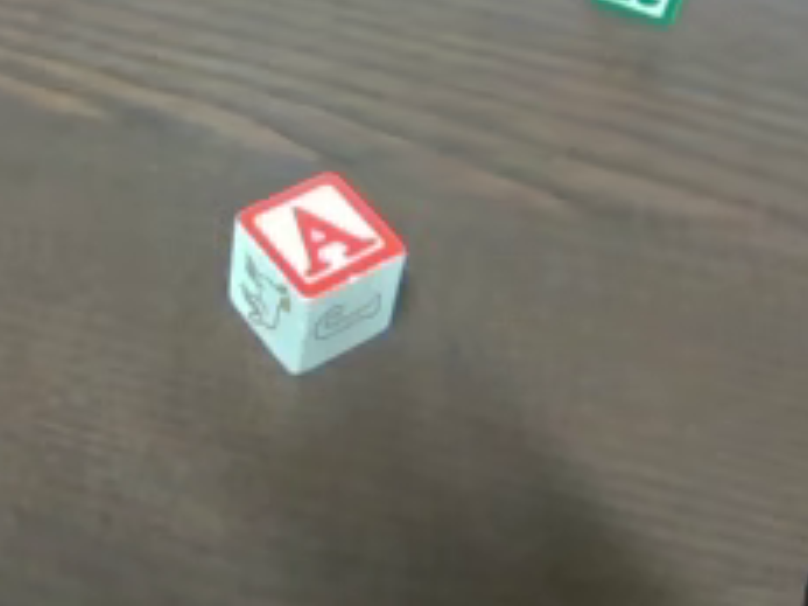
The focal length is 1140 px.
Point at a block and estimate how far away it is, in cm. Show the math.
Pixel: (320, 257)
Endpoints: (240, 310), (391, 228)
Size in the image = sqrt((391 - 240)^2 + (310 - 228)^2) = 172 px
Physical size: about 4.2 cm
Distance = focal length * physical size / size in the image = 1140 * 4.2 / 172 = 27.8 cm
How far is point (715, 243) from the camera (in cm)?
31.5
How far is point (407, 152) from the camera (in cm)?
33.1
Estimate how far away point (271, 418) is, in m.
0.26
